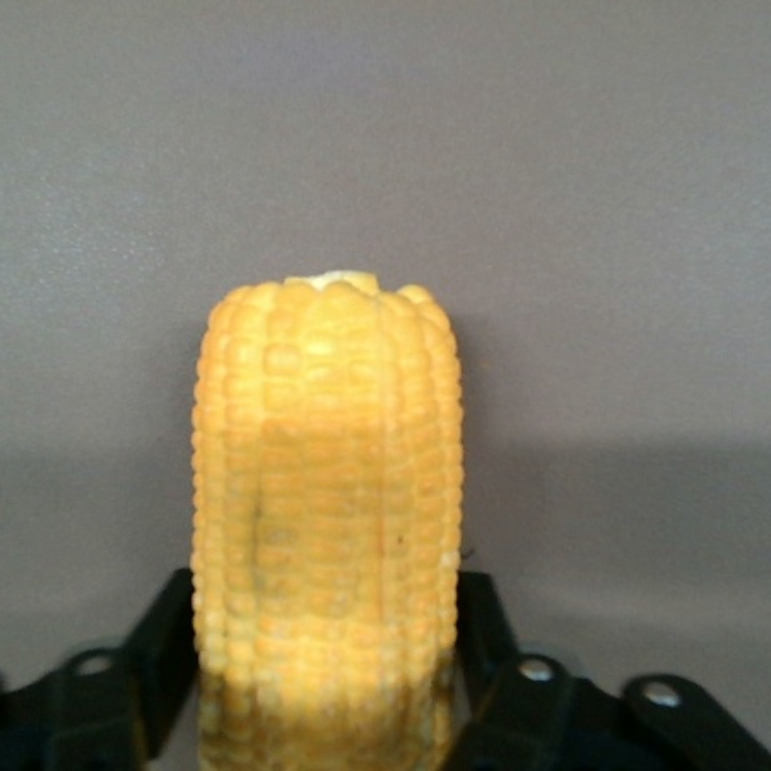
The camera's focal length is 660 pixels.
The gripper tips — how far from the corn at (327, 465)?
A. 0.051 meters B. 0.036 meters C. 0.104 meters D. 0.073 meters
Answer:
D.
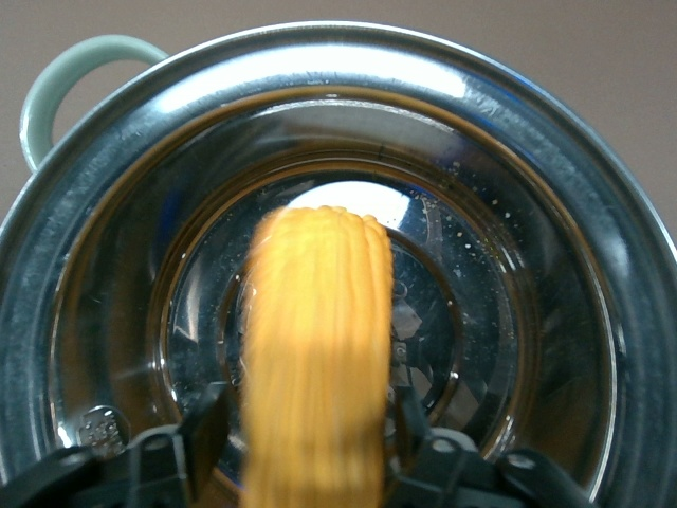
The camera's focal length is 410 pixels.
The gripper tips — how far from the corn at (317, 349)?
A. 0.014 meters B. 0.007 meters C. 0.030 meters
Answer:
C.
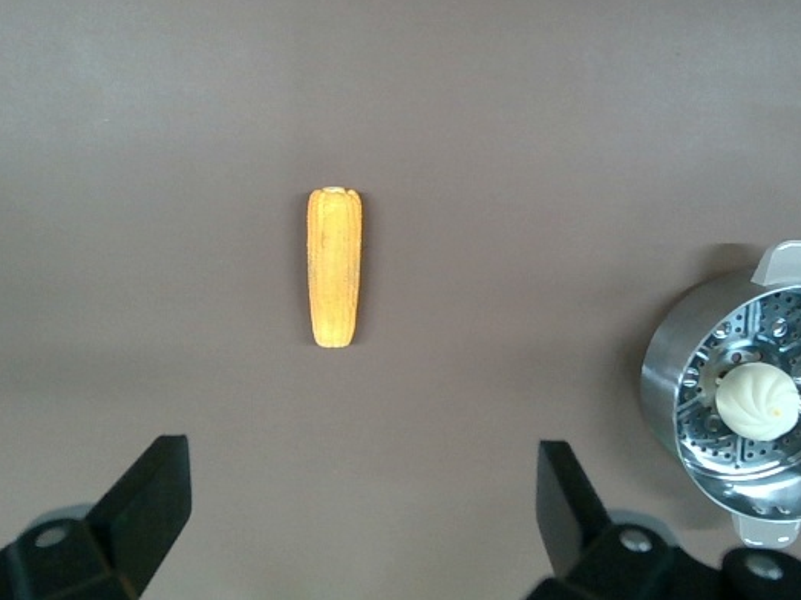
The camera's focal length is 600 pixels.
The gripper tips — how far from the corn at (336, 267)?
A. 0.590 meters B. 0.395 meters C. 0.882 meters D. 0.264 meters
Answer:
B.
